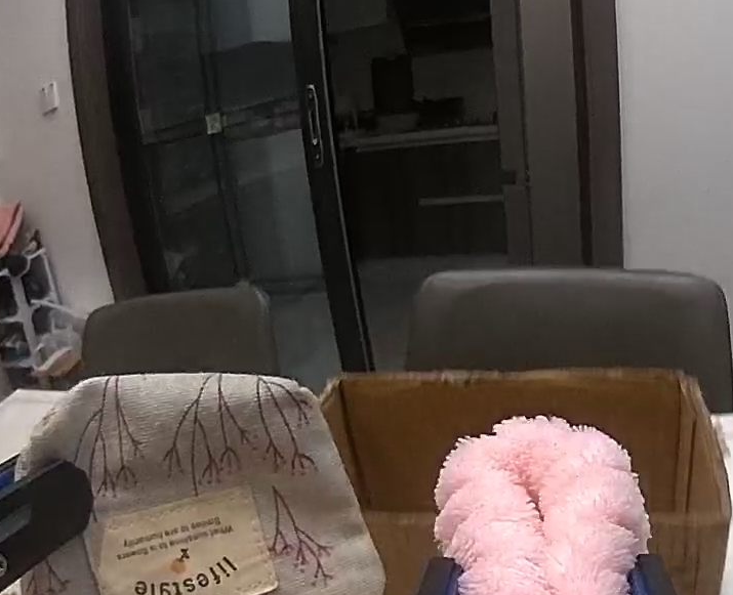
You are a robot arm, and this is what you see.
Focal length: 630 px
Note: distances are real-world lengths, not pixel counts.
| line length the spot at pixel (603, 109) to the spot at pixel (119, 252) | 151 centimetres |
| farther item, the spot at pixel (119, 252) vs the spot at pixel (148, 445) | the spot at pixel (119, 252) |
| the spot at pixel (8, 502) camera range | 12 centimetres |
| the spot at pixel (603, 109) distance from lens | 123 centimetres |
